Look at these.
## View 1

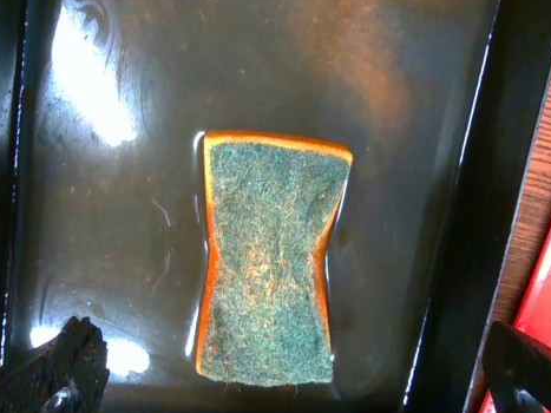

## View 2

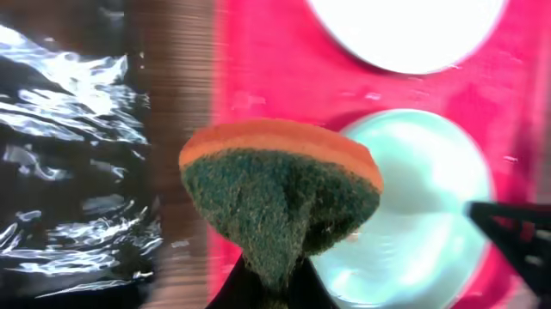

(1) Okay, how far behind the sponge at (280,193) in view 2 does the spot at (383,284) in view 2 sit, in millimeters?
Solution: 171 mm
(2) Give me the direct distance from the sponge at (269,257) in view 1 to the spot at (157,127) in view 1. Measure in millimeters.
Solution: 67 mm
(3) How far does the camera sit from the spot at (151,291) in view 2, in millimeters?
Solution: 195 mm
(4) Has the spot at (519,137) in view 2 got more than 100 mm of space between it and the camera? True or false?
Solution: true
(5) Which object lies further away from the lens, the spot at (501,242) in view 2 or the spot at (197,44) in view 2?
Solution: the spot at (501,242) in view 2
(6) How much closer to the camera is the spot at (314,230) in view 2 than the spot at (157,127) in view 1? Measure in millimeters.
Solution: 75 mm
